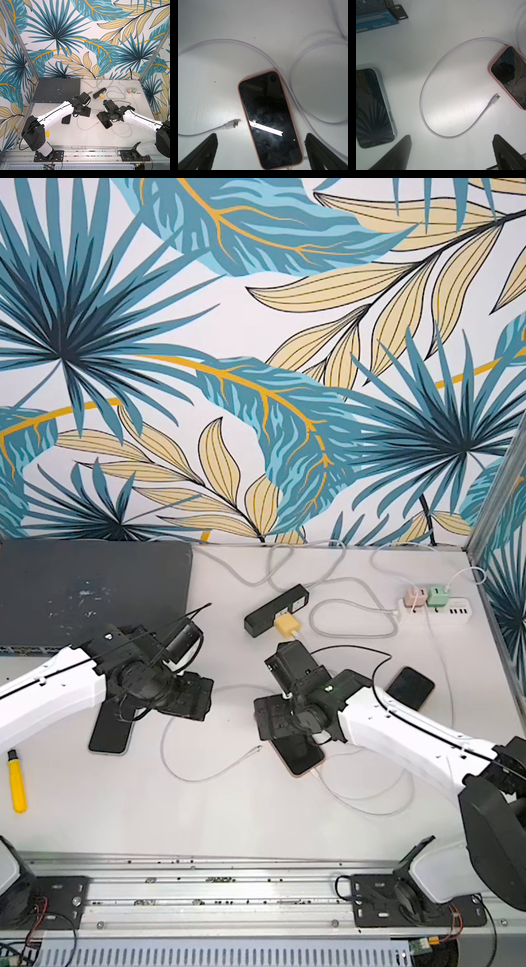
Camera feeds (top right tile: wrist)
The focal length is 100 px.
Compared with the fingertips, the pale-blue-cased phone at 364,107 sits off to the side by 168 millimetres left.
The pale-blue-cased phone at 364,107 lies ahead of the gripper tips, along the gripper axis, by 83 millimetres.
